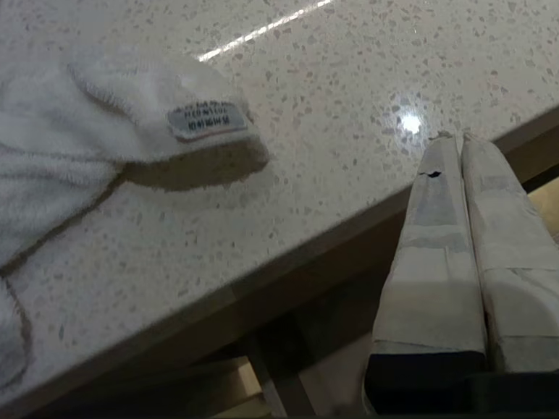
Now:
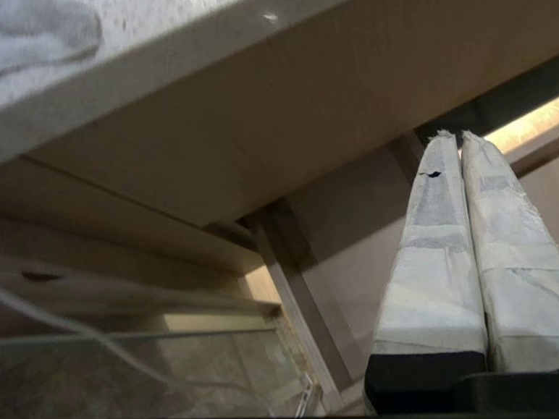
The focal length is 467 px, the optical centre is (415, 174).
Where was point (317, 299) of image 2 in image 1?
[314, 406]
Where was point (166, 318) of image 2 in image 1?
out of view
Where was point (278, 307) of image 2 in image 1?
hidden
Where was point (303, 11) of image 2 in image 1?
[289, 269]
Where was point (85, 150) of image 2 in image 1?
hidden
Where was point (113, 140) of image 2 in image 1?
hidden
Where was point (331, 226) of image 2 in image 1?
[328, 323]
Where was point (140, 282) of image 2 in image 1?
out of view
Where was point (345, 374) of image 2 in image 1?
out of view
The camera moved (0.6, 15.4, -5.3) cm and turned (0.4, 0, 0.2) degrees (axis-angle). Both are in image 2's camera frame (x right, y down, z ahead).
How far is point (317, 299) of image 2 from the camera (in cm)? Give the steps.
Same point in image 1: (314, 406)
Lens distortion: small
With the camera's turn undone = (314, 406) rotated by (-0.4, 0, -0.2) degrees = (314, 410)
Parallax in y = 410 - 299 = 111 px
Pixels from centre = 410 - 174 = 236 px
Depth = (focal length * move down - pixels from centre * move ahead) / parallax = (467 * 15.4 - 236 * (-5.3)) / 111 = (7191.8 - (-1250.8)) / 111 = 8442.6 / 111 = 76.1 cm
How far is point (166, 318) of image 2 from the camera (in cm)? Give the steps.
Same point in image 1: out of view, so can't triangulate
Depth ≈ 56.0 cm
